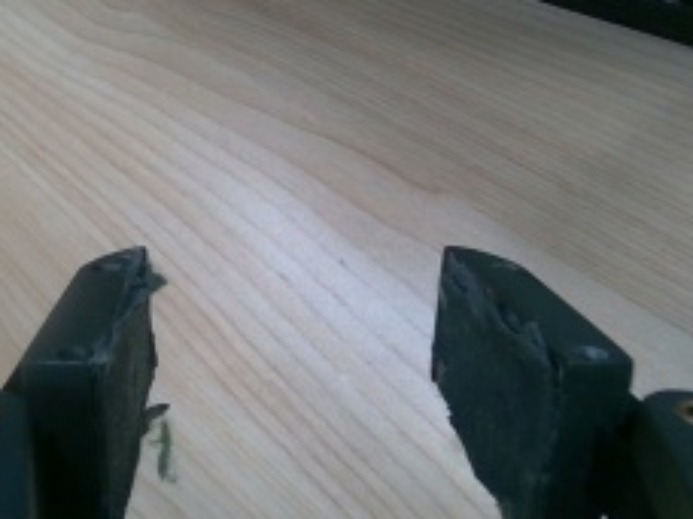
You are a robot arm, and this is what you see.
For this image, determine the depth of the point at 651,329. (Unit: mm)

169 mm

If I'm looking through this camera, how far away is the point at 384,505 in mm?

159 mm

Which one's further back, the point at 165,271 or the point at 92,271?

the point at 165,271

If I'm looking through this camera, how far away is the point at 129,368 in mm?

81 mm

